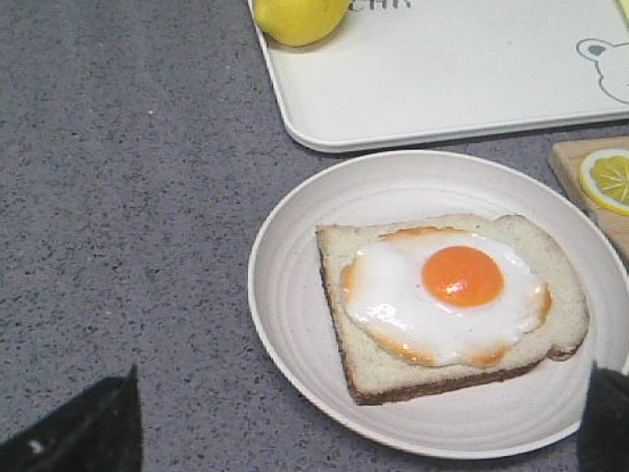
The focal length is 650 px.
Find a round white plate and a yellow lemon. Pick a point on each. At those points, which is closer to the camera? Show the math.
Round white plate: at (518, 415), depth ≈ 31.0 cm
Yellow lemon: at (299, 8), depth ≈ 47.5 cm
Compare the depths: 31.0 < 47.5
Closer to the camera: round white plate
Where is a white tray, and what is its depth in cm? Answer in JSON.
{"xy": [443, 57], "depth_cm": 51.7}
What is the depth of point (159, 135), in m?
0.43
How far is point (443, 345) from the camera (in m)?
0.31
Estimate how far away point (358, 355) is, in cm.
31.0
